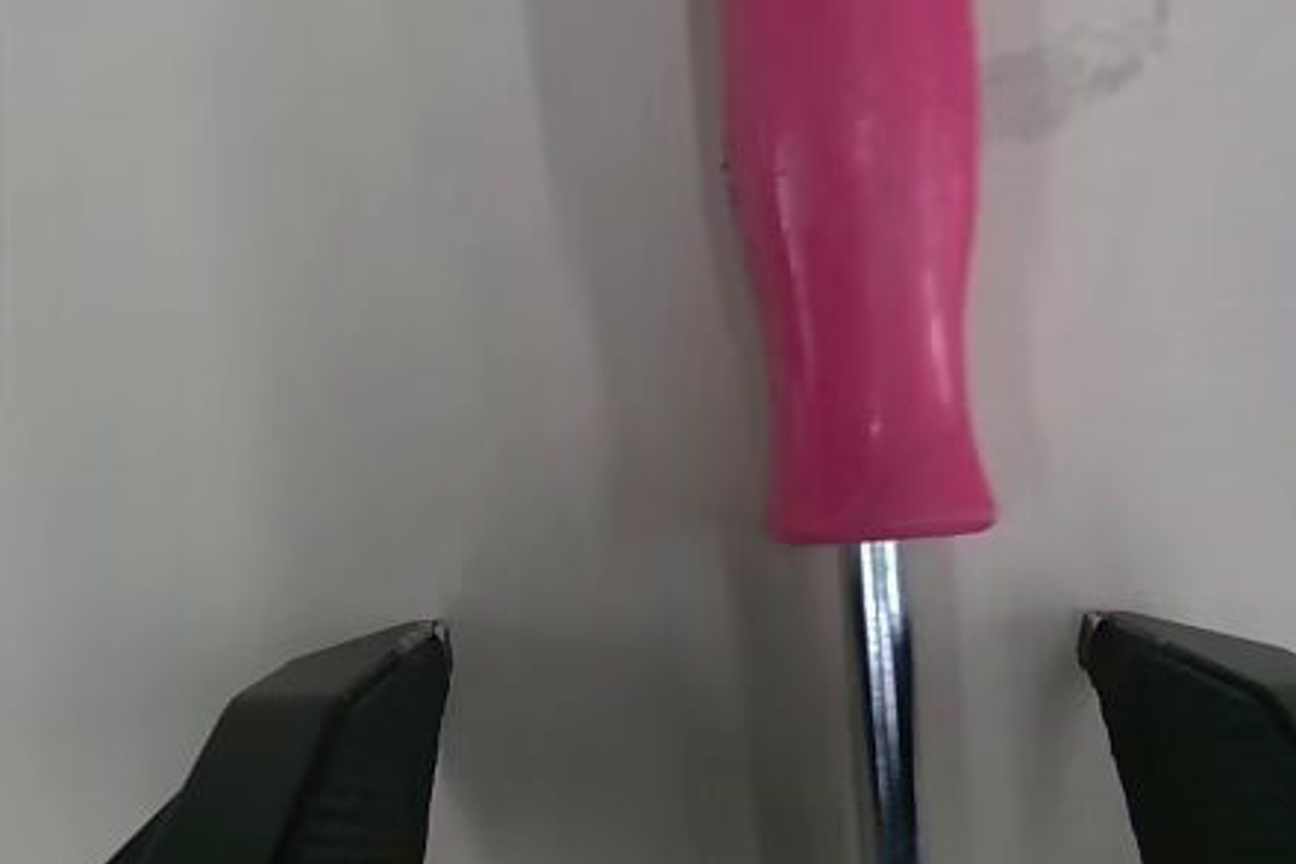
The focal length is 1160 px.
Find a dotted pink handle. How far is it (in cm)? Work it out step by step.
Location: (847, 30)
Endpoints: (737, 193), (977, 180)
Span in pixels = sqrt((977 - 737)^2 + (193 - 180)^2) = 240 px
True span: about 1.8 cm
Distance = focal length * true span / span in pixels = 1160 * 1.8 / 240 = 8.7 cm
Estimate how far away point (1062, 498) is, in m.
0.10
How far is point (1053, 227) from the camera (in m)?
0.10
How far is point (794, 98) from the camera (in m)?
0.09
